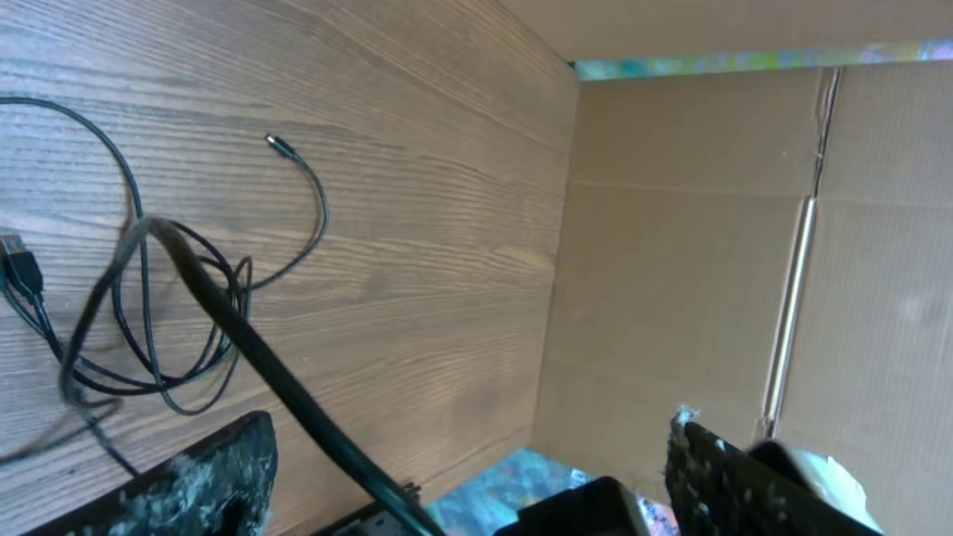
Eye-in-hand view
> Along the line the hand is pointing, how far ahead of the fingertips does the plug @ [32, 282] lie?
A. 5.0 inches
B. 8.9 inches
B
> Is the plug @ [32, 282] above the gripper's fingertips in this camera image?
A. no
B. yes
B
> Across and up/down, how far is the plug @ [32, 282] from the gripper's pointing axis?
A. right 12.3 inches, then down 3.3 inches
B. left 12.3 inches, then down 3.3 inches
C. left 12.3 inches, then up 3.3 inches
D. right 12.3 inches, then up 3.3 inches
B
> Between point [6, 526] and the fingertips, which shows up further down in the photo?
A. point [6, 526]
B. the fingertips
A
